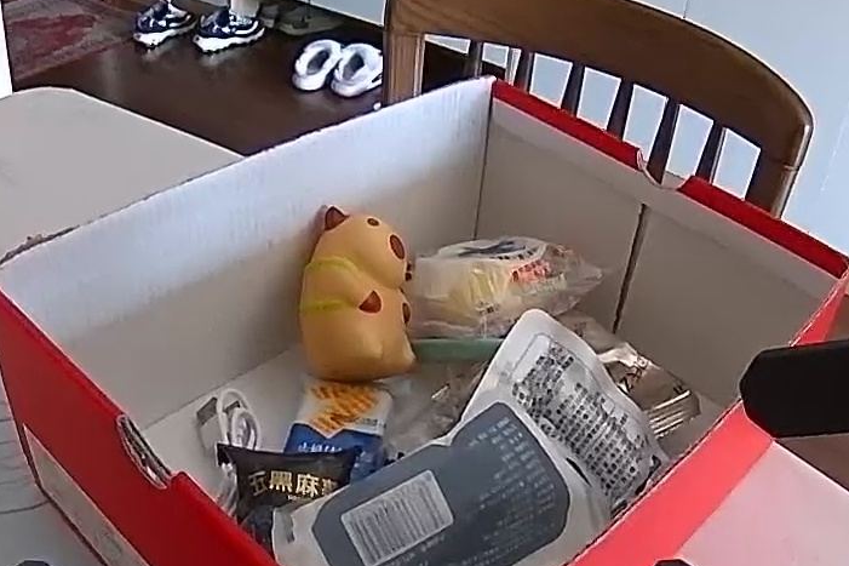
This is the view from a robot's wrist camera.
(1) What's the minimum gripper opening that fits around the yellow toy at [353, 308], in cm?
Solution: Approximately 4.4 centimeters.
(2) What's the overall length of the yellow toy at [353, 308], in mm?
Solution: Approximately 73 millimeters.
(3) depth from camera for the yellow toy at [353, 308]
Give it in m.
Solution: Approximately 0.381 meters.
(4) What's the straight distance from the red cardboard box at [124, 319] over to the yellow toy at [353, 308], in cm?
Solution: Approximately 9.5 centimeters.
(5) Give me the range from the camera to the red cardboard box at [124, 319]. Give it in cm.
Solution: Approximately 35.3 centimeters.
